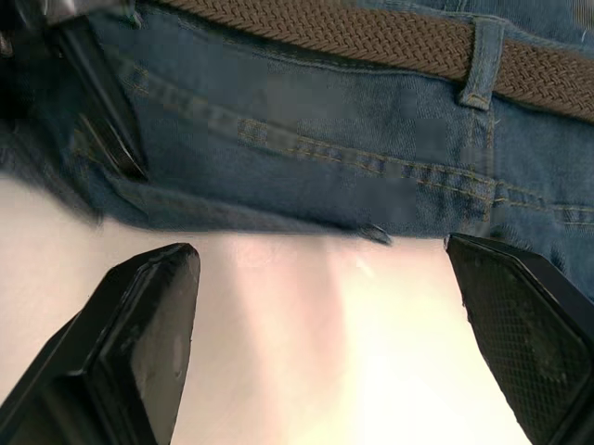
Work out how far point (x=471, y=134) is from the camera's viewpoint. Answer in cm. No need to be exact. approximately 19 cm
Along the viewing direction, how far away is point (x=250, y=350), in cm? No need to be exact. approximately 20 cm
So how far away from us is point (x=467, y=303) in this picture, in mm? approximately 91 mm
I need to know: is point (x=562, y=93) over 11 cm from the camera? yes
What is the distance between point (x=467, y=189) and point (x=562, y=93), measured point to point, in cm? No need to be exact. approximately 8 cm
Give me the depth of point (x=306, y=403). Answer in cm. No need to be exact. approximately 20 cm
